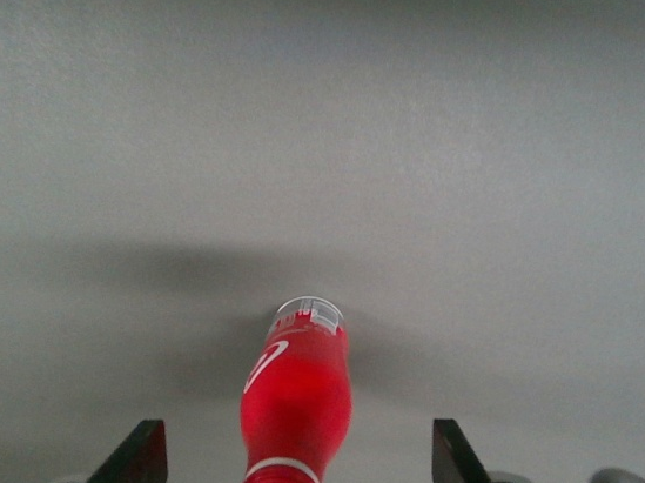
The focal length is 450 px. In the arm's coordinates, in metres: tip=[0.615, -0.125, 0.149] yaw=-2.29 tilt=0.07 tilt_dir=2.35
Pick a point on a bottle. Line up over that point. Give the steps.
Bottle: pixel (295, 426)
Spot straight below the gripper: (297, 401)
Error right in the image: about 0.000 m
Error up in the image: about -0.006 m
Image right, in the arm's axes = (cos(yaw), sin(yaw)) = (cos(-2.29), sin(-2.29)) = (-0.659, -0.752)
Image up, in the arm's axes = (-sin(yaw), cos(yaw)) = (0.752, -0.659)
Move = error right * image right + error up * image up = 0.000 * (-0.659, -0.752) + (-0.006) * (0.752, -0.659) = (-0.005, 0.004) m
New position = tip + move = (0.615, -0.125) + (-0.005, 0.004) = (0.610, -0.121) m
Distance to move = sqrt((-0.005)^2 + 0.004^2) = 0.006 m
Lined up before moving (within 0.02 m)? 0.006 < 0.02, so yes
